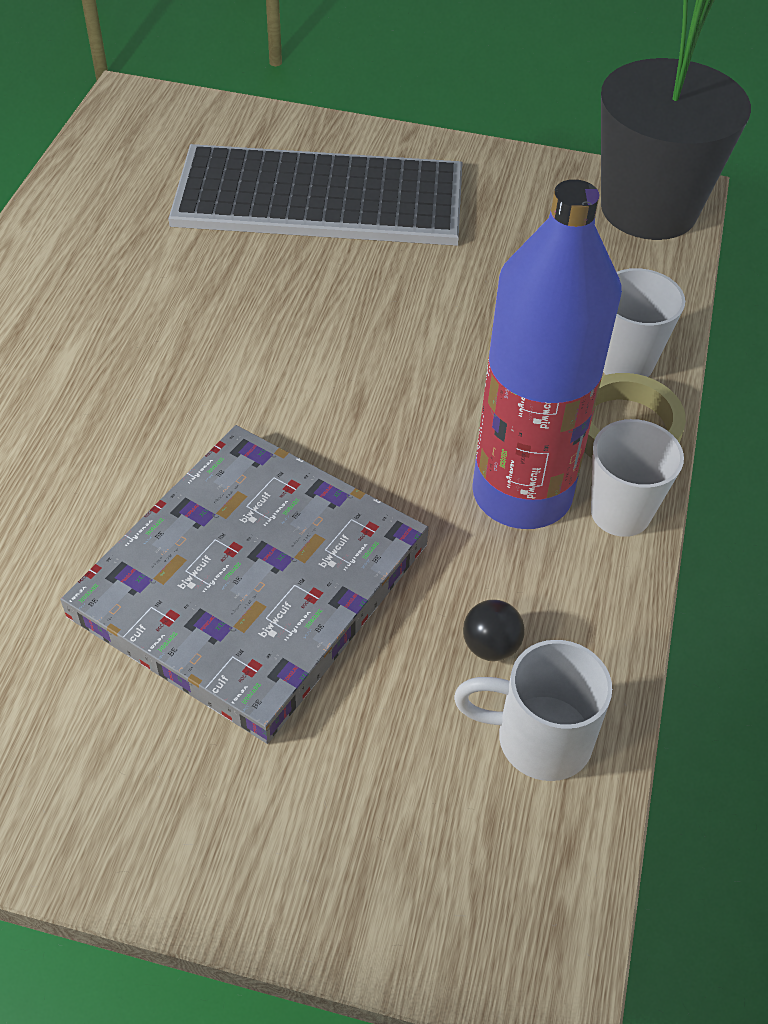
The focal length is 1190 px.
Input: What's the camera's distance to the cup at pixel (636, 464)?
Output: I'd estimate 101.3 cm.
Input: depth from camera for the box at pixel (247, 579)
Output: Its depth is about 93.9 cm.
Input: Depth estimate for the ball at pixel (493, 630), please.
Output: Somewhere near 89.6 cm.
